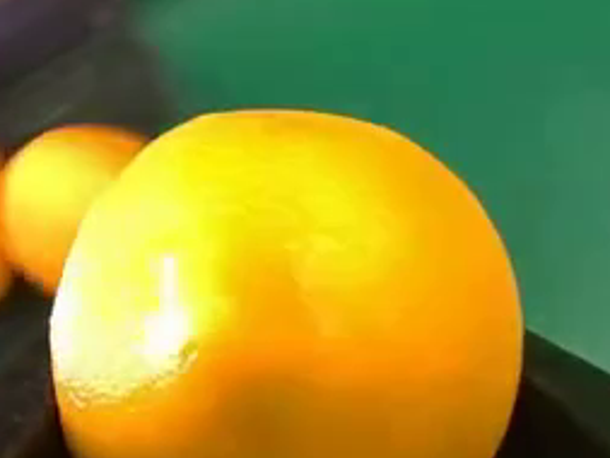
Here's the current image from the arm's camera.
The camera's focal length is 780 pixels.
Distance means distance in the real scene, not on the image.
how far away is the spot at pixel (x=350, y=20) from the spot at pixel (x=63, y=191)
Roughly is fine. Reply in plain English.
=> It comes to 117 millimeters.
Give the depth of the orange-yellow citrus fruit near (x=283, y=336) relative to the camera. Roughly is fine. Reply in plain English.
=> Around 68 millimeters.
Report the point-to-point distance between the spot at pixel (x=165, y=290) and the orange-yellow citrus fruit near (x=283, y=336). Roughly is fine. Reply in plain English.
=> Approximately 12 millimeters.
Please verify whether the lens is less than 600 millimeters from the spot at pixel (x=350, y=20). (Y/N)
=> Y
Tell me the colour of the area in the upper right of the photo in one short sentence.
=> The area in the upper right is green.
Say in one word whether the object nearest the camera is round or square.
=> Round
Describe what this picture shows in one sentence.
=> A shiny, round orange-yellow object that looks like a citrus fruit fills much of the view, with a similar one blurred behind it on the left.
